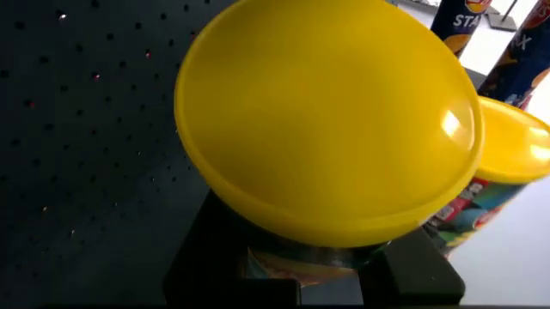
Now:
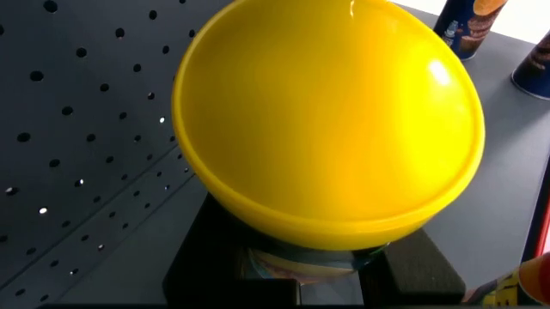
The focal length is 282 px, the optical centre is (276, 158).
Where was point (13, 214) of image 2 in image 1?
[137, 144]
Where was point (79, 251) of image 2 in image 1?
[160, 181]
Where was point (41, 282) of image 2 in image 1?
[138, 195]
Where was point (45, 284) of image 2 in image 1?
[140, 197]
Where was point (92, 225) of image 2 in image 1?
[171, 164]
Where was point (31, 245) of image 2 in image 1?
[139, 168]
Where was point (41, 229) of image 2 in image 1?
[146, 159]
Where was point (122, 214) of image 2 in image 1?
[188, 162]
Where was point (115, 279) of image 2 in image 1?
[180, 202]
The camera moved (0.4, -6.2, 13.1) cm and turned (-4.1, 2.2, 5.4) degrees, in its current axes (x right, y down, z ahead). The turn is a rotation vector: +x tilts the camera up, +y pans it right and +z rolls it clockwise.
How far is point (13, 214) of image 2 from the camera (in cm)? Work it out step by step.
Match in image 1: (137, 144)
Lens distortion: small
Without the rotation = (137, 144) rotated by (4.1, -2.2, -5.4) degrees = (121, 137)
Parallax in x = 121 − 13 = 108 px
Pixels from centre = 121 − 276 = -155 px
Depth = (focal length × move right − pixels from centre × move ahead) / parallax = (282 × 0.4 − (-155) × 13.1) / 108 = (112.8 − (-2030.5)) / 108 = 2143.3 / 108 = 19.8 cm
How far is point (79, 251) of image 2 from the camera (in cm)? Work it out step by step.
Match in image 1: (160, 181)
Lens distortion: small
Without the rotation = (160, 181) rotated by (4.1, -2.2, -5.4) degrees = (150, 172)
Parallax in y = 172 − 251 = -79 px
Pixels from centre = 172 − 158 = 14 px
Depth = (focal length × move down − pixels from centre × move ahead) / parallax = (282 × (-6.2) − 14 × 13.1) / (-79) = (-1748.4 − 183.4) / (-79) = -1931.8 / (-79) = 24.5 cm
